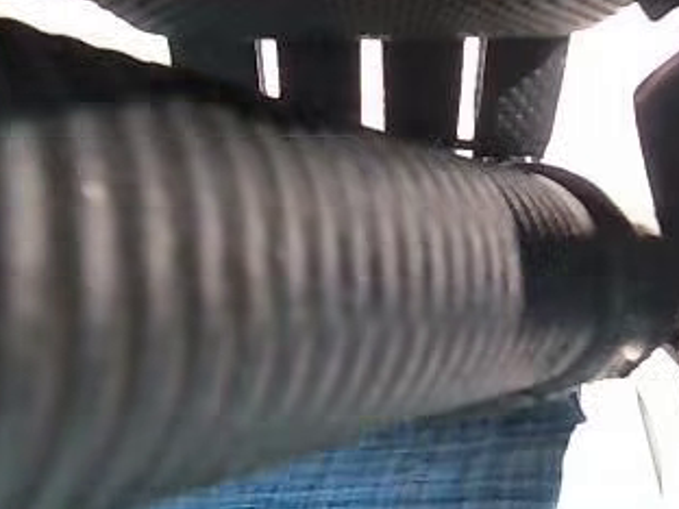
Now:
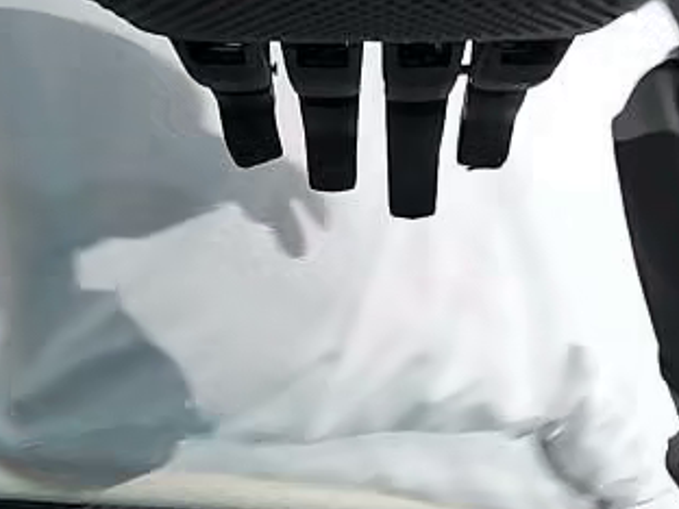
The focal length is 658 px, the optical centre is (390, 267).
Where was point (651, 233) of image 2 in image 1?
on the gripper
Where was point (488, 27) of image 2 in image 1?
on the gripper
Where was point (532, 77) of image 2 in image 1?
on the gripper
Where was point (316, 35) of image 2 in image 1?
on the gripper
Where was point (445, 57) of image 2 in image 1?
on the gripper
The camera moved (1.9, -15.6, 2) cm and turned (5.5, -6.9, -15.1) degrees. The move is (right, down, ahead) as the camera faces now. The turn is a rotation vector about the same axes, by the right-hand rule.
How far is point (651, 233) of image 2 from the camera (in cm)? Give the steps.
Match in image 1: it moves with the camera, so can't triangulate
Depth by eye ≈ 7.8 cm
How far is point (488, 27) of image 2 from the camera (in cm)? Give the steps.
Match in image 1: it moves with the camera, so can't triangulate
Depth by eye ≈ 7.6 cm
